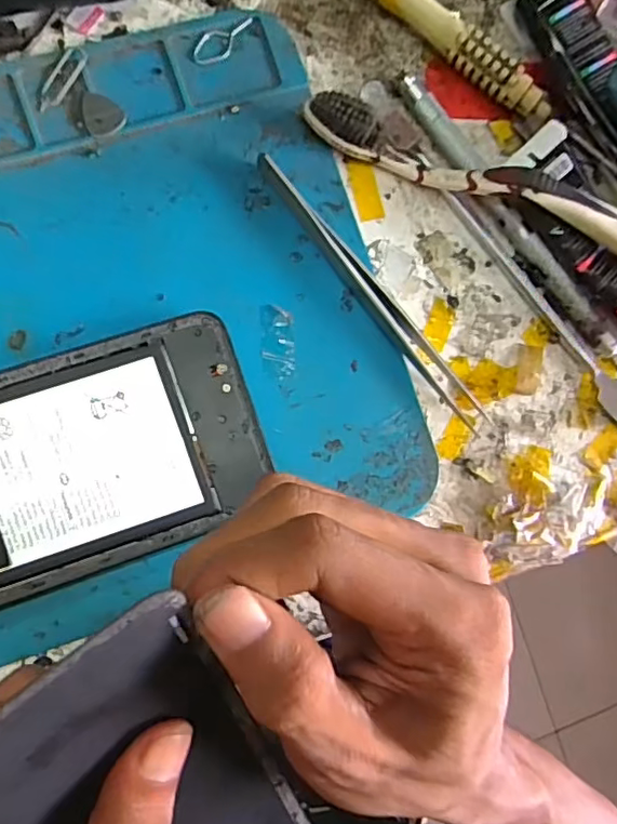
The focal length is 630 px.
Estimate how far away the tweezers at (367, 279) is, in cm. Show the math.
Edges: (258, 158), (475, 421)
Actual span parallel to the image plane ≈ 12.7 cm
Span in the image = sqrt((475 - 258)^2 + (421 - 158)^2) = 341 px
Depth = focal length * actual span / span in the image = 630 * 12.7 / 341 = 23.5 cm
